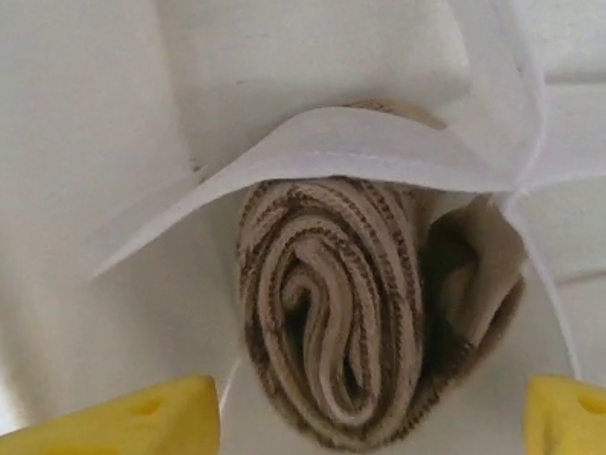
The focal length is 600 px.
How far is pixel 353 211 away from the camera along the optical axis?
0.10 meters

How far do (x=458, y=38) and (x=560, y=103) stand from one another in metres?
0.04

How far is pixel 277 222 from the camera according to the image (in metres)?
0.11

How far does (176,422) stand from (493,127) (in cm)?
13.7

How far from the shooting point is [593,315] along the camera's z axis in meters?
0.20

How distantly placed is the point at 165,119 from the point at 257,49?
3.6cm

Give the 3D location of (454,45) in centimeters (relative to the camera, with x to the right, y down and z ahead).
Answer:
(4.7, -5.6, 17.8)

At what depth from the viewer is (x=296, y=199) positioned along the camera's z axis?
0.339ft

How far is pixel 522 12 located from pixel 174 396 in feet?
0.49

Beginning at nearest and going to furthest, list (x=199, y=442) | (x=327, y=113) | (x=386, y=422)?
(x=199, y=442) < (x=386, y=422) < (x=327, y=113)

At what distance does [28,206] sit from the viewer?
7.91 inches

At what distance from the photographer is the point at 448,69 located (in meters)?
0.18

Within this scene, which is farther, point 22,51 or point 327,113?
point 22,51

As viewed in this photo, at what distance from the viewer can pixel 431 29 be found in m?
0.18

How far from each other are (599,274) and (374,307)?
13.3 cm

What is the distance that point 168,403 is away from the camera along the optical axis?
8.6 cm

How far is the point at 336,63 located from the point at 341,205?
9.3 cm

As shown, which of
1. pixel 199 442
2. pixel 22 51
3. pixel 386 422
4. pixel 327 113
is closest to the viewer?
pixel 199 442

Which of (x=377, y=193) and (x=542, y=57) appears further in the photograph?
(x=542, y=57)

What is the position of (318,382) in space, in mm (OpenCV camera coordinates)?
(3, 27, 109)

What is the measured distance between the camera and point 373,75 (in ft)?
0.60

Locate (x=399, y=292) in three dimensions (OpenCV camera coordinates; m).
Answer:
(0.017, 0.011, 0.104)
